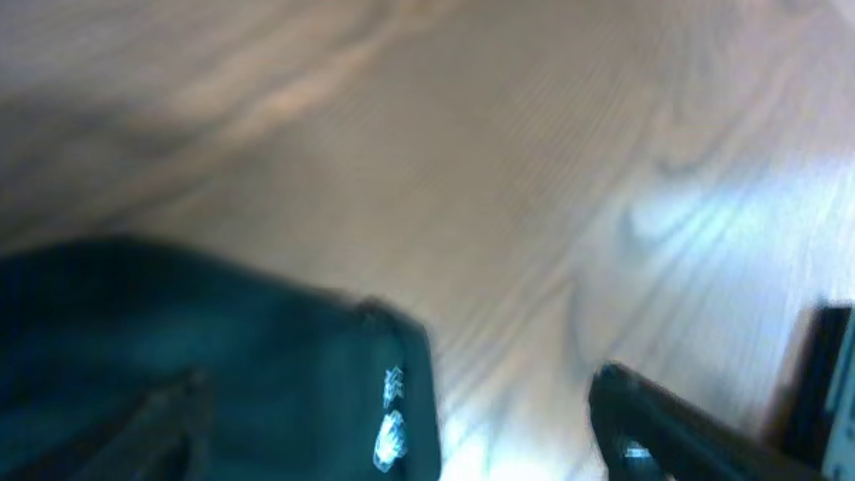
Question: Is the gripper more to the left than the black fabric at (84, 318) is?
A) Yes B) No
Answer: B)

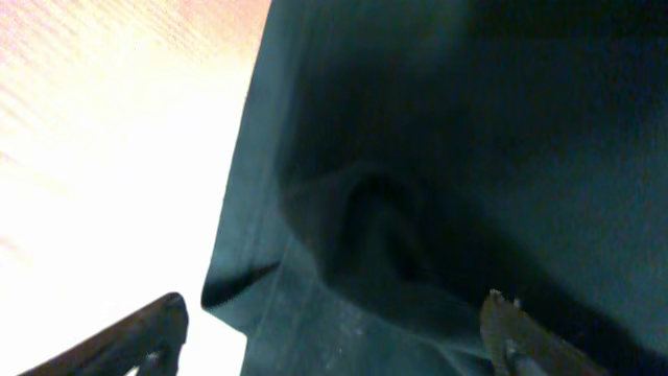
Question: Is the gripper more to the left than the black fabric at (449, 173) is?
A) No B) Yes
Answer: B)

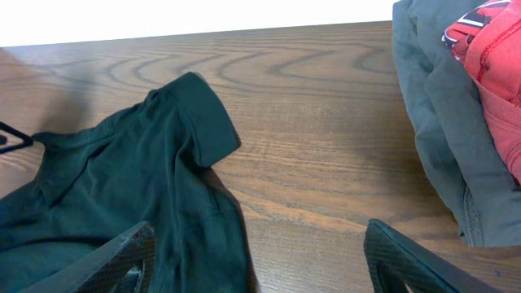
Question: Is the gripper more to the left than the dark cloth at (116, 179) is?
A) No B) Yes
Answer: A)

